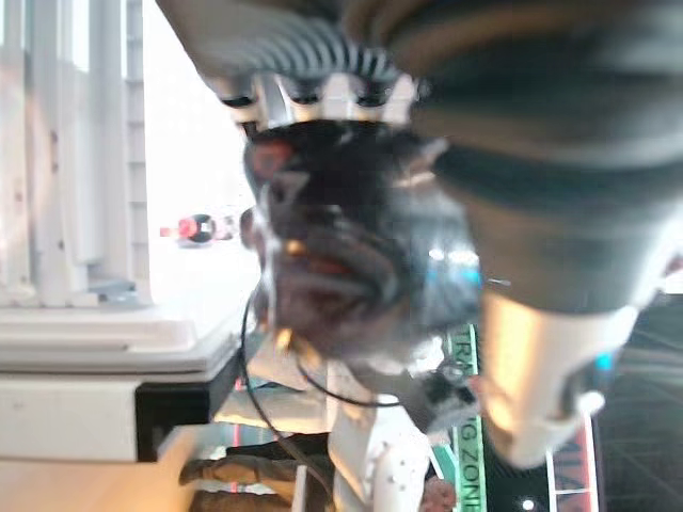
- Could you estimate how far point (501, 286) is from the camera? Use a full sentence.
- In this image, the depth of point (501, 286) is roughly 0.07m.
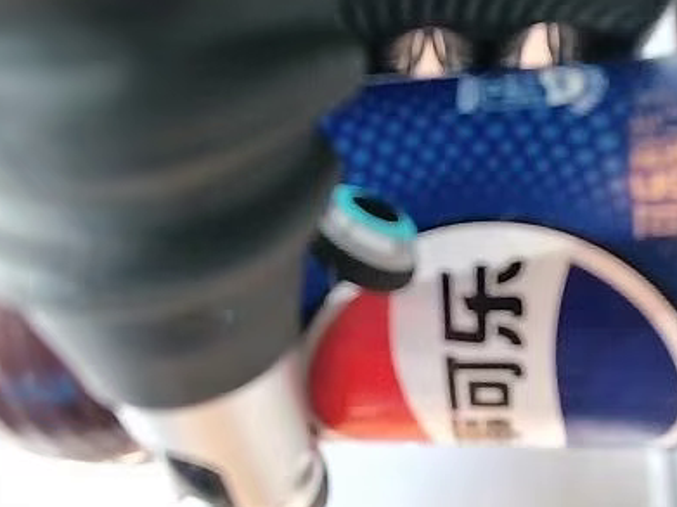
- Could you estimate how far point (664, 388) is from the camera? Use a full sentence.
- In this image, the depth of point (664, 388) is roughly 0.07m.
